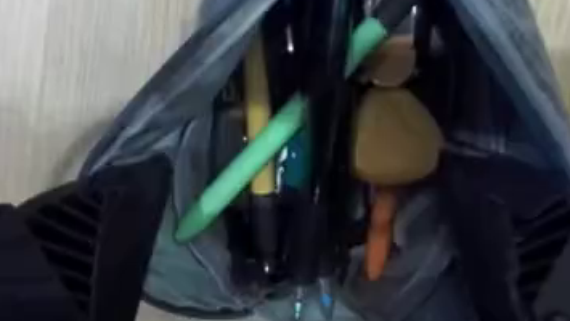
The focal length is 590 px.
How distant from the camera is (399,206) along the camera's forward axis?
0.805ft

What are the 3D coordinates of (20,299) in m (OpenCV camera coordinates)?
(-0.052, 0.027, 0.119)

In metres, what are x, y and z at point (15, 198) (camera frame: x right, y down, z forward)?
(-0.127, 0.018, 0.282)

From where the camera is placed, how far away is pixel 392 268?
24.7 centimetres

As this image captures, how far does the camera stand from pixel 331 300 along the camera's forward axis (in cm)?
24.2

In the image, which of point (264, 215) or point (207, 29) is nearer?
point (207, 29)

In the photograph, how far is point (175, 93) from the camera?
0.197 metres

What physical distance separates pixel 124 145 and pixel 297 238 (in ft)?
0.258

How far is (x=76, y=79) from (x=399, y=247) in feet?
0.534

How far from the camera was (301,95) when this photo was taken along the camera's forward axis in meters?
0.218

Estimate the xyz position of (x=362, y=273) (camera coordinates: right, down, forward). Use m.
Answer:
(0.033, 0.048, 0.255)

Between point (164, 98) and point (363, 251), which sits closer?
point (164, 98)

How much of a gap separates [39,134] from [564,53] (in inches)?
9.40

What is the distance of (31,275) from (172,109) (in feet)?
0.282

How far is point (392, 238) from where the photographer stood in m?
0.250

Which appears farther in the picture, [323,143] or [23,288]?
[323,143]

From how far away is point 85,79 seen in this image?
0.885 feet

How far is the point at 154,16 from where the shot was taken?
262 millimetres

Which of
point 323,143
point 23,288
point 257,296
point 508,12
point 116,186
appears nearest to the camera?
point 23,288

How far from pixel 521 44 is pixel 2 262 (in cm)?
15.7

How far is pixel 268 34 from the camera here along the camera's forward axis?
0.716 ft

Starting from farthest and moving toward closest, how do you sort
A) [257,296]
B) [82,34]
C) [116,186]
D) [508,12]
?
[82,34] → [257,296] → [508,12] → [116,186]
